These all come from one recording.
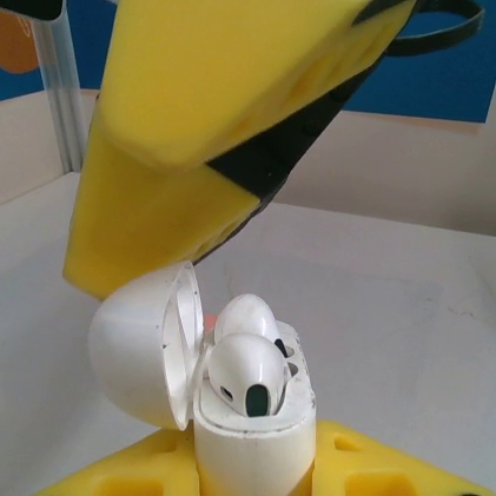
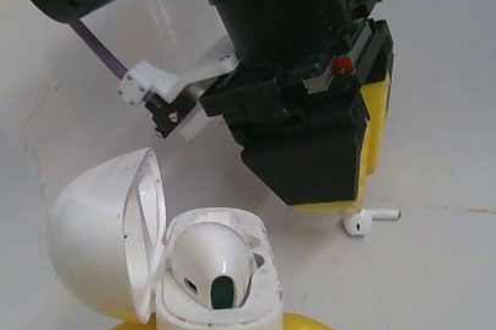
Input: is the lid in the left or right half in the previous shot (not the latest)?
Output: Left.
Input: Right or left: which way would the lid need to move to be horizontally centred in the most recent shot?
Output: Right.
